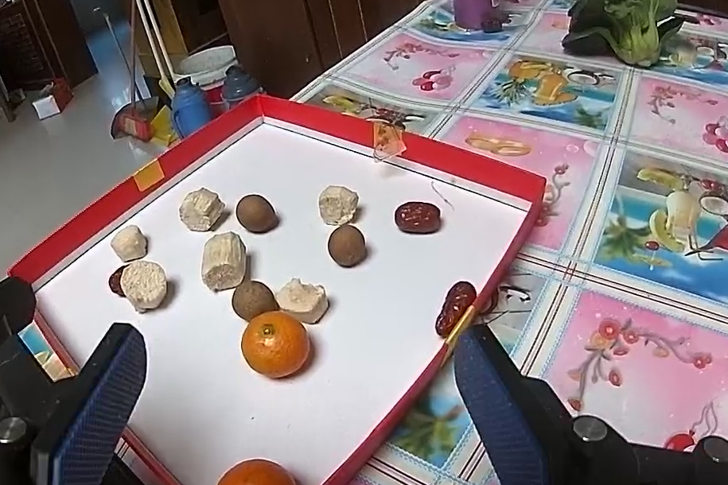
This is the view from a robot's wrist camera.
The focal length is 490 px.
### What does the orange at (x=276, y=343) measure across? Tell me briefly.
About 1.2 in, judging by the image.

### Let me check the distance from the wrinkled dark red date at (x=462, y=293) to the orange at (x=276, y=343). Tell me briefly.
3.7 in or so.

